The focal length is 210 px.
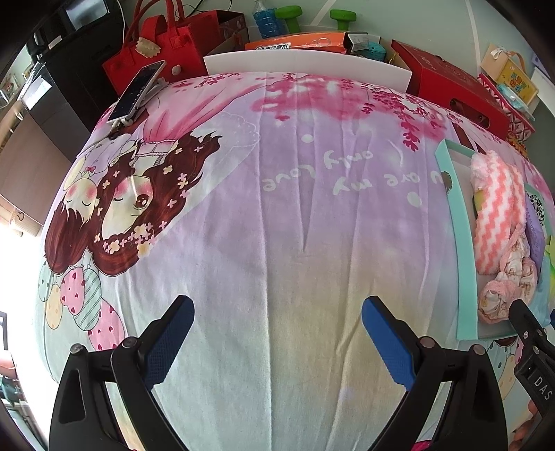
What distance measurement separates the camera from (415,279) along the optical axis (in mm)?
151

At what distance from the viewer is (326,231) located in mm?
174

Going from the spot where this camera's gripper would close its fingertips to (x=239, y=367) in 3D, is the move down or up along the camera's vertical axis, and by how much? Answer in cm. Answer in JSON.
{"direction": "down", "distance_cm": 6.1}

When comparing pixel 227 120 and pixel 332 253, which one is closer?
pixel 332 253

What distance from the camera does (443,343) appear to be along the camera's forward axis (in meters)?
0.127

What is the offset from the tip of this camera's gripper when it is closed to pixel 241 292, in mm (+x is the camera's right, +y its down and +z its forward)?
(-27, 6, 28)

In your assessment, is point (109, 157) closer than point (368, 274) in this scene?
No

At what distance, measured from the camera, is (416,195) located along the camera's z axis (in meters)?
0.182

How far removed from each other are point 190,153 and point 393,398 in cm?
31.4

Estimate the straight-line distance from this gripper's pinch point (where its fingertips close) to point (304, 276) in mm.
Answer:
37

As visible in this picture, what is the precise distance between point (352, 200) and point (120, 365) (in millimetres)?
199

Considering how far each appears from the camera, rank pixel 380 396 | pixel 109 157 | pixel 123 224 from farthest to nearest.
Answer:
pixel 109 157 → pixel 123 224 → pixel 380 396

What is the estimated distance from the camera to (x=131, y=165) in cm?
22.0

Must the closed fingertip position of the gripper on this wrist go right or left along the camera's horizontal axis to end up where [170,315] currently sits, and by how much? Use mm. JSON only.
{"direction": "left", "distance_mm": 50}

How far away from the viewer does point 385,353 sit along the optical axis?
78 mm

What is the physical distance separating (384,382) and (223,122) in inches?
12.64

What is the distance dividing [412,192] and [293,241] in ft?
0.449

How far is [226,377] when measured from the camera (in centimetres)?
13.4

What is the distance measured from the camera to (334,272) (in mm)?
160

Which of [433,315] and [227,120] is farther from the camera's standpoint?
[227,120]

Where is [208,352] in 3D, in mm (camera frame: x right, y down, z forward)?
(-52, 87, 142)

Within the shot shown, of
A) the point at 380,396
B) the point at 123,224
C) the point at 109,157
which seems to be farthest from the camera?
the point at 109,157

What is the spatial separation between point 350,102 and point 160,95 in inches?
13.30

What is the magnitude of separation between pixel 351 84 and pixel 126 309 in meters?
0.430

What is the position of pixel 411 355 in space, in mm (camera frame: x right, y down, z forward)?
(50, 43, 58)

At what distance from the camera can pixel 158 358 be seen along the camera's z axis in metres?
0.066

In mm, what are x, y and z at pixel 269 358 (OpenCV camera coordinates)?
(-5, 88, 139)
